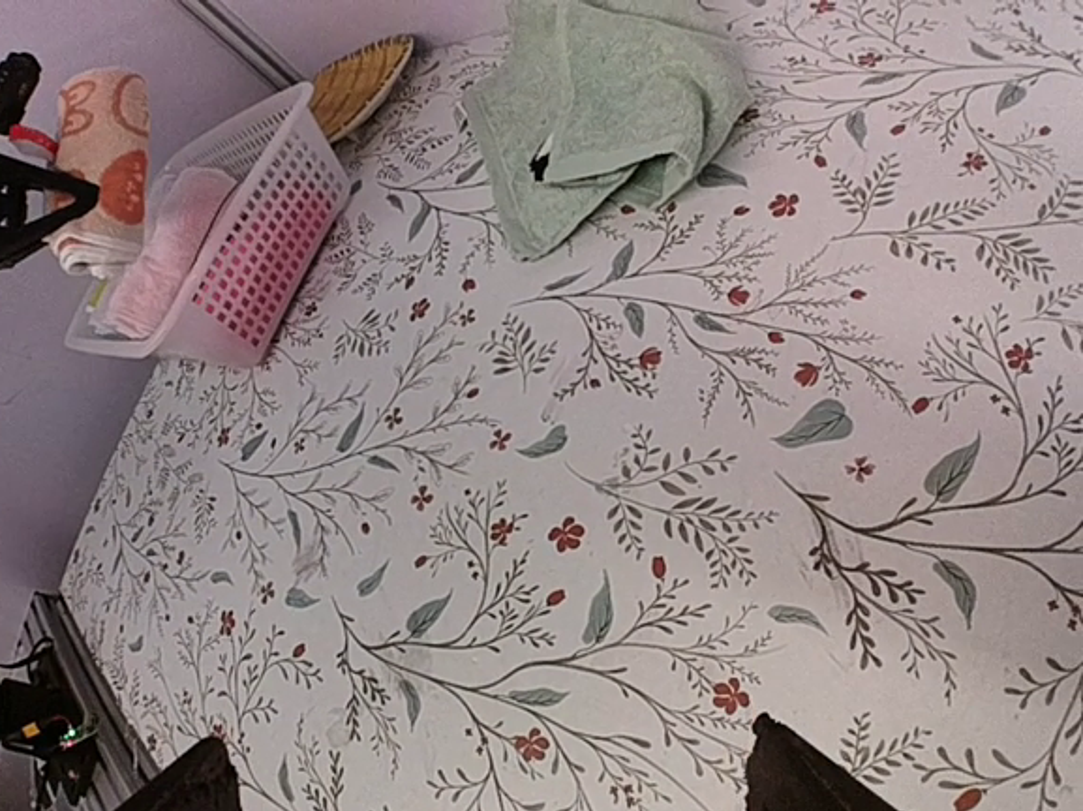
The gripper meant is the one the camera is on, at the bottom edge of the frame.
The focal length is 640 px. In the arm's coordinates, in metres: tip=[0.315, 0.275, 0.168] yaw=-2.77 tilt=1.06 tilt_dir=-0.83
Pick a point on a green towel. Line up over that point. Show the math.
Green towel: pixel (629, 89)
Where the gripper would land: (723, 753)
Gap right in the image: about 0.031 m (measured parallel to the ground, though from here the point appears left of the landing spot)
Gap up in the image: about 0.342 m
Image right, in the arm's axes = (cos(yaw), sin(yaw)) = (cos(-2.77), sin(-2.77)) = (-0.932, -0.363)
Image up, in the arm's axes = (-sin(yaw), cos(yaw)) = (0.363, -0.932)
Move = gap right * image right + gap up * image up = 0.031 * (-0.932, -0.363) + 0.342 * (0.363, -0.932) = (0.095, -0.330) m
Goal = tip + move = (0.315, 0.275) + (0.095, -0.330) = (0.410, -0.055) m
Length of the move = sqrt(0.095^2 + (-0.330)^2) = 0.343 m
Lined up to begin with (within 0.02 m)? 0.343 >= 0.02, so no
